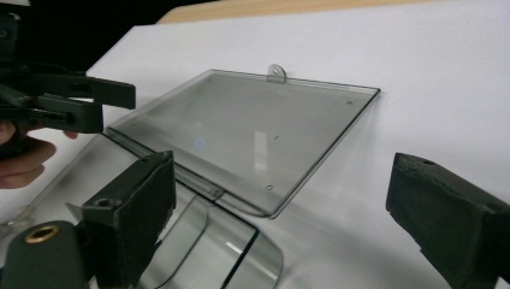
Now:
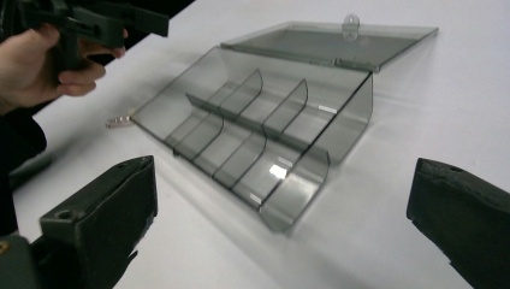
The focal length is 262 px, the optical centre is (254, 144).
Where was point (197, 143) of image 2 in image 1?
hidden
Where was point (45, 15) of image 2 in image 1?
moved
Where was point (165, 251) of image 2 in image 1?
out of view
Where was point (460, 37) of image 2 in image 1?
[408, 105]
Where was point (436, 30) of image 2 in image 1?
[377, 93]
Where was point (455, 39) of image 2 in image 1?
[401, 107]
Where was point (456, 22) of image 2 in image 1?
[402, 76]
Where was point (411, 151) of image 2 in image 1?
out of view
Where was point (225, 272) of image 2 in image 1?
out of view
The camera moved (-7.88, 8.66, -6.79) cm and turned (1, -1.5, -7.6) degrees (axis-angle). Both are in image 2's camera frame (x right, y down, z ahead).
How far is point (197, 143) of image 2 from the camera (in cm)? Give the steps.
Same point in image 1: hidden, so can't triangulate
Estimated depth ~ 26.2 cm
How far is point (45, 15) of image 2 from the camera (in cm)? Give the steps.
Same point in image 1: it moved, so can't triangulate
Estimated depth ~ 21.3 cm
